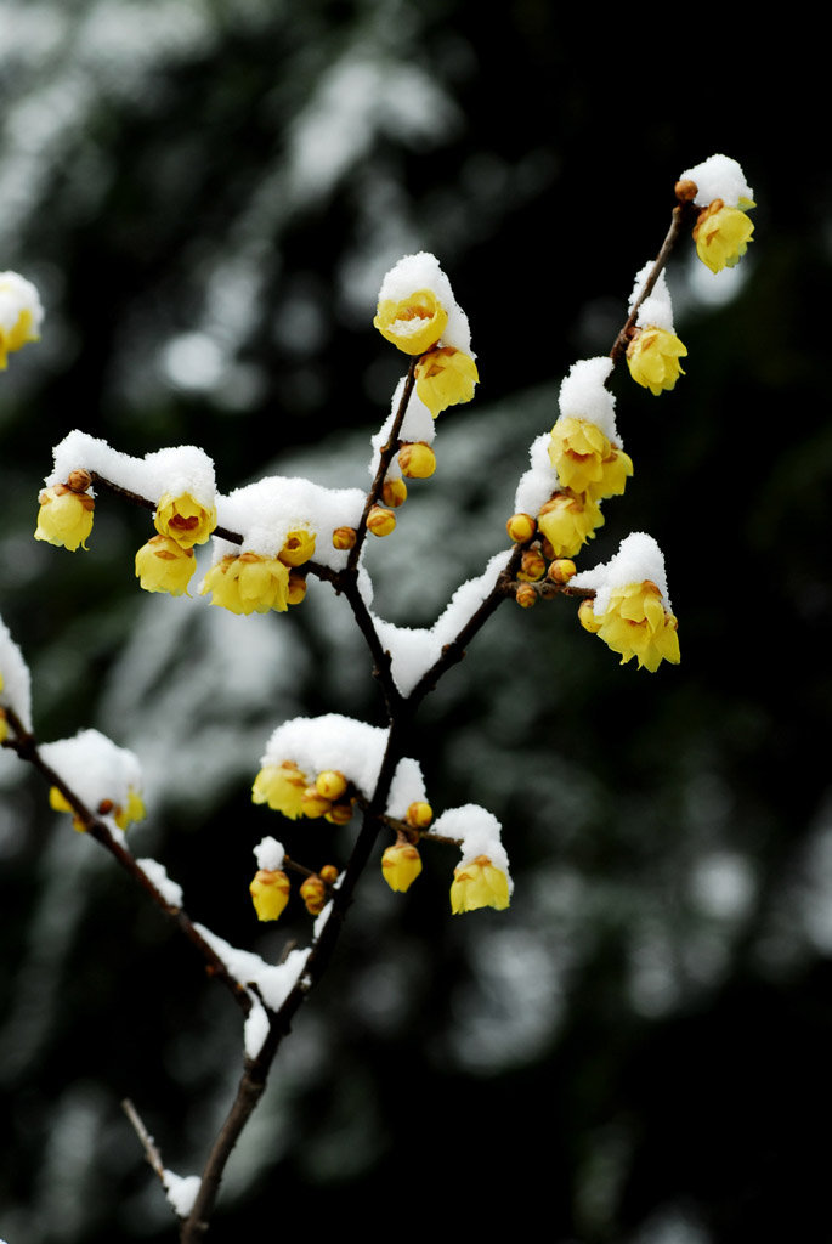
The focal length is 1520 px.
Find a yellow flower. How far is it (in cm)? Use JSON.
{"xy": [639, 626], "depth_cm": 44.2}
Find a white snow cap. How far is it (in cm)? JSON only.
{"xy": [139, 470], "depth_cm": 44.3}
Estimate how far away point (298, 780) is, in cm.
49.6
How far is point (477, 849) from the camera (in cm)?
48.2
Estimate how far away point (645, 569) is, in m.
0.435
